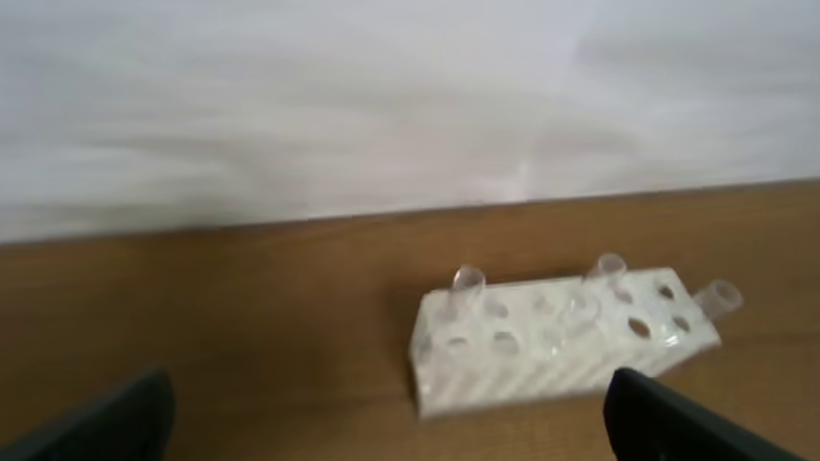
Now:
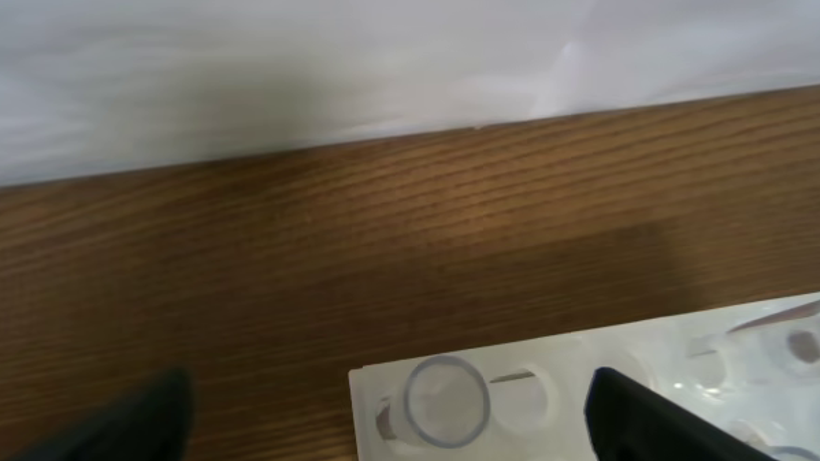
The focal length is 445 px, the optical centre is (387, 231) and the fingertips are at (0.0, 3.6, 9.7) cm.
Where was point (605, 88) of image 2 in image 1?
[550, 185]
